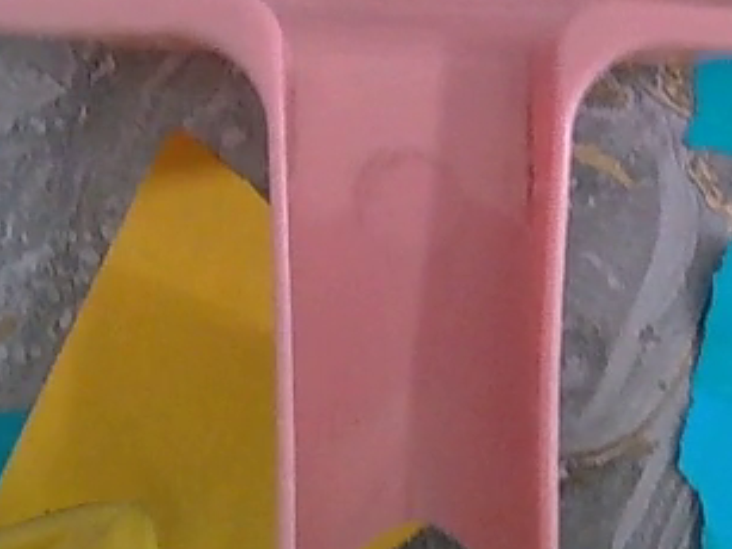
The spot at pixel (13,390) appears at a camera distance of 4.6 inches.
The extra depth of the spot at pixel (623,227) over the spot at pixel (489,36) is 1.0 inches.
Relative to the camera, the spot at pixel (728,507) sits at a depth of 4.7 inches.
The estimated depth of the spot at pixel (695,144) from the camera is 4.5 inches.
